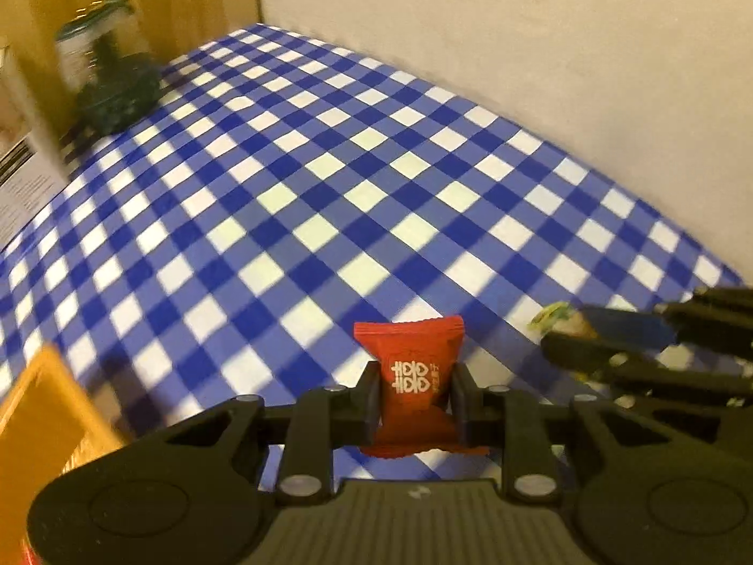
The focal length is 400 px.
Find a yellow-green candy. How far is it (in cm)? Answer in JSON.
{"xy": [558, 318], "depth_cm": 19.6}
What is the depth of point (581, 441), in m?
0.080
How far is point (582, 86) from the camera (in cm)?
32.4
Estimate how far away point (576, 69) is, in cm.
31.6
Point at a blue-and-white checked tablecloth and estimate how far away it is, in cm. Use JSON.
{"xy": [332, 187], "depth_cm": 33.7}
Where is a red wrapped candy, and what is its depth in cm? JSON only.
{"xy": [410, 358], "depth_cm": 14.9}
